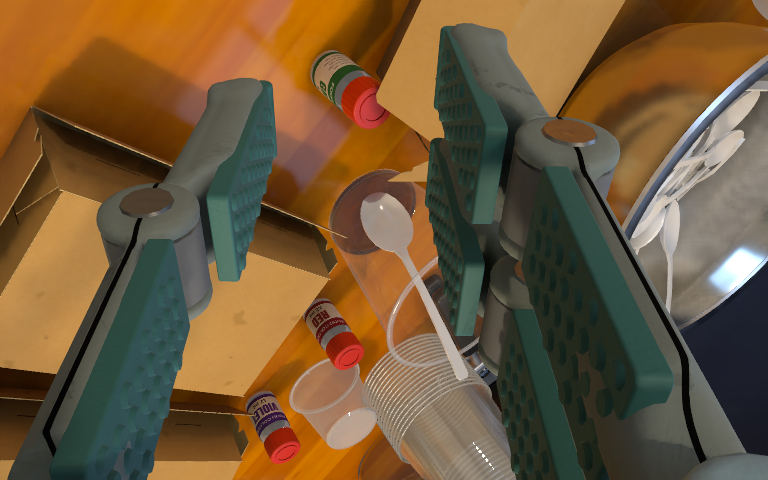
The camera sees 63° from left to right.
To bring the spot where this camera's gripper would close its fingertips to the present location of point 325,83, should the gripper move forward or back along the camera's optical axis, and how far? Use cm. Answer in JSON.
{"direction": "forward", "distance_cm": 19.0}

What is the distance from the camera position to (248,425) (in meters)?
0.481

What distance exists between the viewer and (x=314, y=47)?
1.075 ft

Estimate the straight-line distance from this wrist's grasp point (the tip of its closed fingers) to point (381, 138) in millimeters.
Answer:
261

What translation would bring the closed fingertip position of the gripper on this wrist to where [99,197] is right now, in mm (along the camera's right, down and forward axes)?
(-113, -1, 134)

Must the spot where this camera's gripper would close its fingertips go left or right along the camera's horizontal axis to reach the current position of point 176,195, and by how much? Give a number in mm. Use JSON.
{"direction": "left", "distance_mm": 26}

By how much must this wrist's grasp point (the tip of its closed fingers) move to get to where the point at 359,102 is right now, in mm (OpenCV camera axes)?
(-5, -49, 170)

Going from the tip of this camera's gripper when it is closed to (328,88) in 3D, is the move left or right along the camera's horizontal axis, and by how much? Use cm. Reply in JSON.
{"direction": "left", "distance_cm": 2.2}

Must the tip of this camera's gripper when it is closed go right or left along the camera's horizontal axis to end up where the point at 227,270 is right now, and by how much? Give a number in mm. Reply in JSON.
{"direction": "left", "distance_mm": 21}

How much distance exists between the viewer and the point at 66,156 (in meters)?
0.269

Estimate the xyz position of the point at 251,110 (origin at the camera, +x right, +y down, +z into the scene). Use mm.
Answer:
(-26, -26, 125)

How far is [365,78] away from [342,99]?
0.015m

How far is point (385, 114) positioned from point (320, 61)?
4.8 centimetres

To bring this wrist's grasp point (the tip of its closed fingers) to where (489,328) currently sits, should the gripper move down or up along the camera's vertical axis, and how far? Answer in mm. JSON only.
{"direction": "down", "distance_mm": 32}

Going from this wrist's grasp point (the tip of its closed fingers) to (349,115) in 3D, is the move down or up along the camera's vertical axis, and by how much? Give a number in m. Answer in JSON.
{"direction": "up", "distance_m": 0.044}

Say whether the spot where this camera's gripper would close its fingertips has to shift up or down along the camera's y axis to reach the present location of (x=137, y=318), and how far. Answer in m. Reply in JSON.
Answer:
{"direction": "down", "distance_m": 0.026}

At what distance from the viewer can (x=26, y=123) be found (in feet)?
0.887

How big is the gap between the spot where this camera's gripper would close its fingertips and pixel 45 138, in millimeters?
197

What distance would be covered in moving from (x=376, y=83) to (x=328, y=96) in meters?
0.031

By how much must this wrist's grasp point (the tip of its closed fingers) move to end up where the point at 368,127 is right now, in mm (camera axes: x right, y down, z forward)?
(-1, -39, 181)
